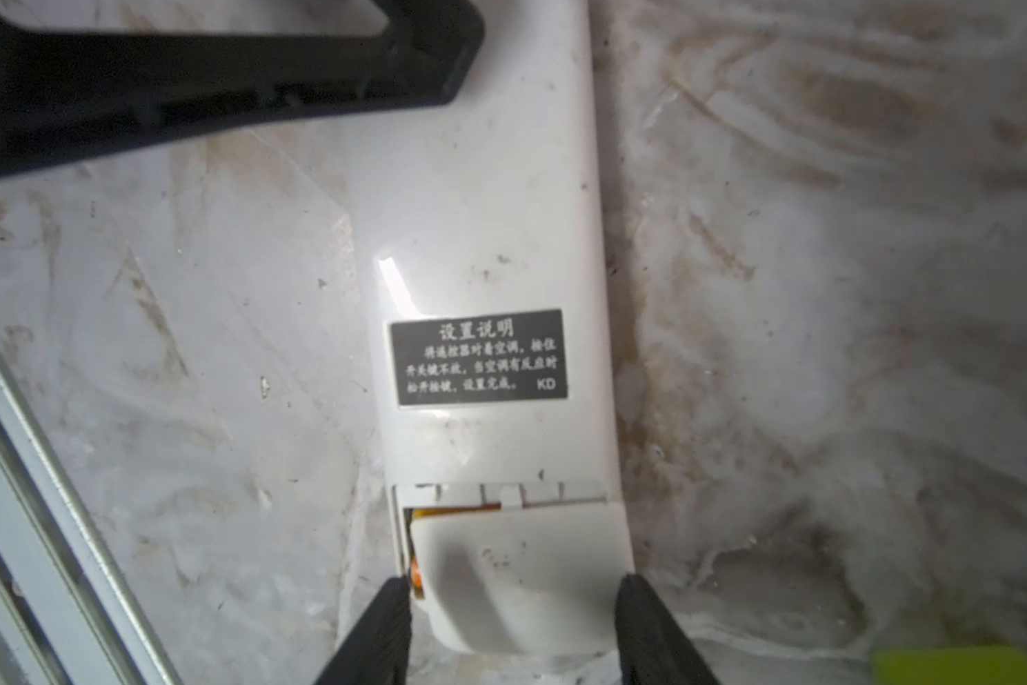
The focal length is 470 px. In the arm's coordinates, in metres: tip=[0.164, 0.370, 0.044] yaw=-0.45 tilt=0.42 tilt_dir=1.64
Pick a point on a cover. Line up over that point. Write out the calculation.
Cover: at (530, 559)
Where the gripper would land: (516, 580)
Gap right in the picture ≈ 0.002 m
Gap up in the picture ≈ 0.004 m
Picture right, in the arm's axes = (cos(yaw), sin(yaw)) = (cos(-0.45), sin(-0.45)) = (0.900, -0.435)
Picture up, in the arm's axes = (-sin(yaw), cos(yaw)) = (0.435, 0.900)
Move = gap right * picture right + gap up * picture up = 0.002 * (0.900, -0.435) + 0.004 * (0.435, 0.900) = (0.004, 0.003) m
Goal = tip + move = (0.164, 0.370) + (0.004, 0.003) = (0.168, 0.373) m
Length of the move = sqrt(0.004^2 + 0.003^2) = 0.005 m
Already lined up (within 0.02 m)? 0.005 < 0.02, so yes
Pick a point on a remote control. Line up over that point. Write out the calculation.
Remote control: at (495, 213)
Where the gripper would land: (516, 580)
Gap right in the picture ≈ -0.004 m
Gap up in the picture ≈ 0.073 m
Picture right, in the arm's axes = (cos(yaw), sin(yaw)) = (cos(-0.45), sin(-0.45)) = (0.900, -0.435)
Picture up, in the arm's axes = (-sin(yaw), cos(yaw)) = (0.435, 0.900)
Move = gap right * picture right + gap up * picture up = -0.004 * (0.900, -0.435) + 0.073 * (0.435, 0.900) = (0.028, 0.067) m
Goal = tip + move = (0.164, 0.370) + (0.028, 0.067) = (0.192, 0.437) m
Length of the move = sqrt(0.028^2 + 0.067^2) = 0.073 m
Already lined up (within 0.02 m)? 0.073 >= 0.02, so no
